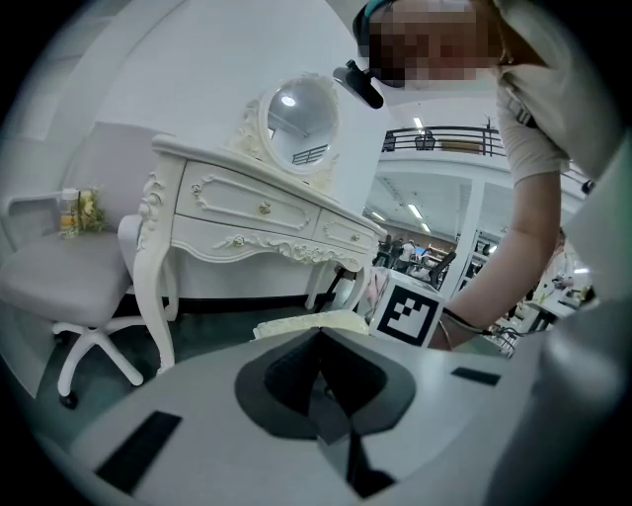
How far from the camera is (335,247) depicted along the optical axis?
1.948ft

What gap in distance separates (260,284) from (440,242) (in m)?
6.999

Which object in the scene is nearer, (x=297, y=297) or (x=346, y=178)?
(x=346, y=178)

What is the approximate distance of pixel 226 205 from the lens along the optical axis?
299mm

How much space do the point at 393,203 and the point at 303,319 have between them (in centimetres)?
524.0

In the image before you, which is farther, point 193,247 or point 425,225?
point 425,225

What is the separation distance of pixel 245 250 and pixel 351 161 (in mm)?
1020

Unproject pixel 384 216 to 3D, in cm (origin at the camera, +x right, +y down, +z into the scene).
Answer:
(284.7, -148.8, 571.7)

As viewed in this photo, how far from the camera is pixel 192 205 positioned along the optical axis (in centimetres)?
26.0

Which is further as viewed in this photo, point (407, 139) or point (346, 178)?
point (407, 139)

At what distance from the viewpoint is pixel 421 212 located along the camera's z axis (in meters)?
4.401

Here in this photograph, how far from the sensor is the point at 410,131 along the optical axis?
255.7cm

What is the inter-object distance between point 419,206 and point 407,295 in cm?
527.8

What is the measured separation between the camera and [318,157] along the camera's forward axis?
0.865 meters

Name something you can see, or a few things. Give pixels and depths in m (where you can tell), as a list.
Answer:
- round mirror (302,113)
- white carved dressing table (247,213): 0.338 m
- white swivel chair (69,286)

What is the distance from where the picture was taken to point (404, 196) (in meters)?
3.944

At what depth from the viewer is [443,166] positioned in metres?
1.921

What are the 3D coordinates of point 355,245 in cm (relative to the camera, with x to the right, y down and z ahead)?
(17.6, -3.3, 64.9)
